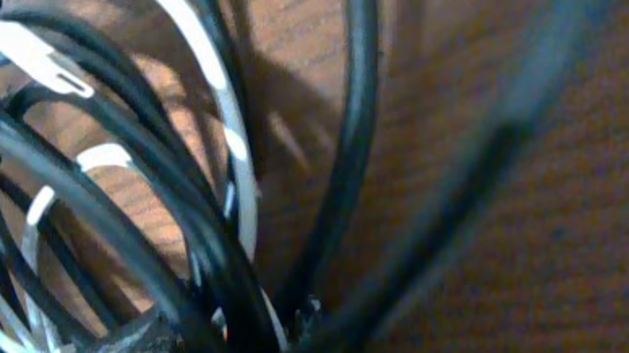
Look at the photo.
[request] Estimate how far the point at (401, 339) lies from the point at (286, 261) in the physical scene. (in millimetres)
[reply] Around 24 millimetres.
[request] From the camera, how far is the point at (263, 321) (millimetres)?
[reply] 84 millimetres or so.
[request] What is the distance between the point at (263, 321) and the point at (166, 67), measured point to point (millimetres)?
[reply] roughly 57 millimetres
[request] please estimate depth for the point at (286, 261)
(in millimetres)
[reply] Approximately 98 millimetres.
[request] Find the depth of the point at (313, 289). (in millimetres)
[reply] Roughly 90 millimetres from the viewpoint.
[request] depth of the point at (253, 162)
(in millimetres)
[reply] The camera is 98 millimetres from the point at (253, 162).
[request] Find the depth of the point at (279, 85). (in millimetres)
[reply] 95 millimetres, roughly.
